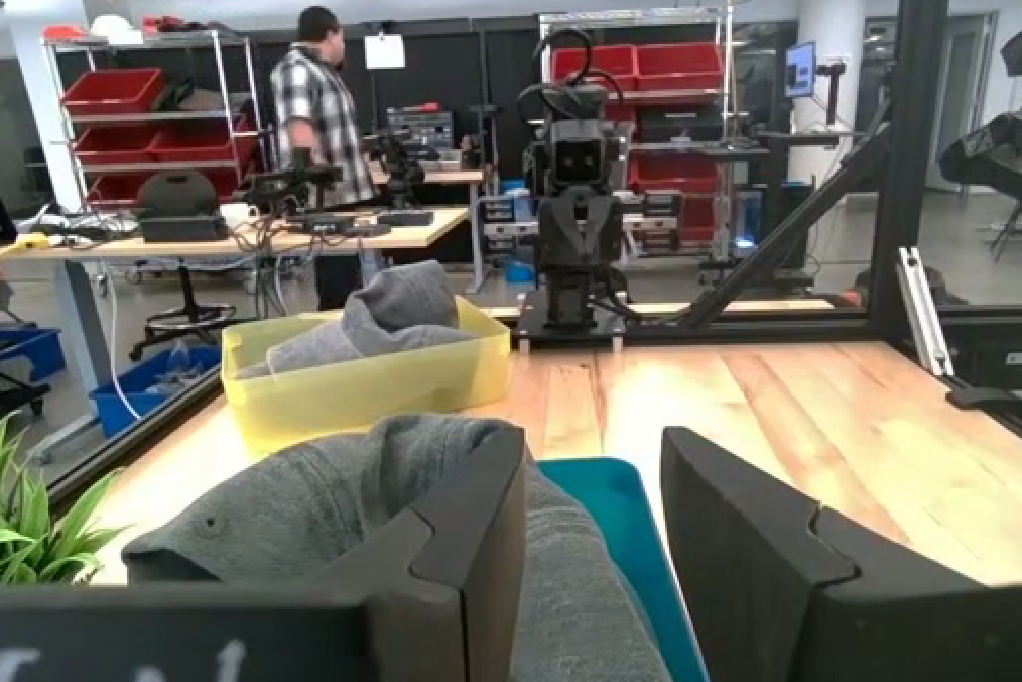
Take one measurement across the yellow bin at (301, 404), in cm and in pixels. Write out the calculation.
True size ≈ 26.4 cm
Edges: (226, 396), (506, 330)
Apparent size = √((506 - 226)² + (396 - 330)²) = 288 px
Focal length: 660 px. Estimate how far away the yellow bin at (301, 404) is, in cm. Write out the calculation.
Depth = focal length · true size / apparent size = 660 · 26.4 / 288 = 60.5 cm
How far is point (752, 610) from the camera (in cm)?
7.1
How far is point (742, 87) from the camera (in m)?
5.068
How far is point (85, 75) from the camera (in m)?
4.977
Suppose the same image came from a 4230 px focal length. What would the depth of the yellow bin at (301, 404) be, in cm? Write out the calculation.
Depth = focal length · true size / apparent size = 4230 · 26.4 / 288 = 387.8 cm
